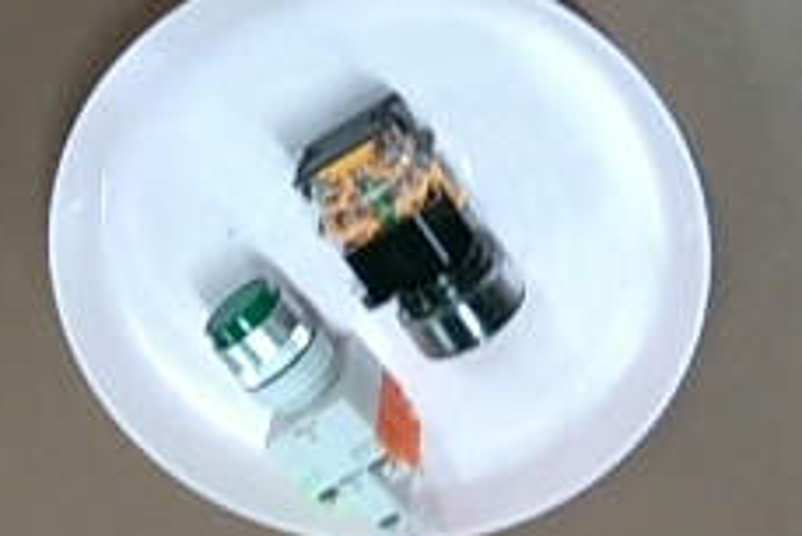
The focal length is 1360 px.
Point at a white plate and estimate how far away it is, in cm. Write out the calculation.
Position in the image: (169, 201)
Edge pixels: (50, 248), (709, 248)
Span in pixels = 709 - 50 = 659 px
True span ≈ 18.5 cm
Distance = focal length * true span / span in pixels = 1360 * 18.5 / 659 = 38.2 cm
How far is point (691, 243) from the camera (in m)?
0.37
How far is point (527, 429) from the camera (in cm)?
39.6
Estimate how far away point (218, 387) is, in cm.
41.0
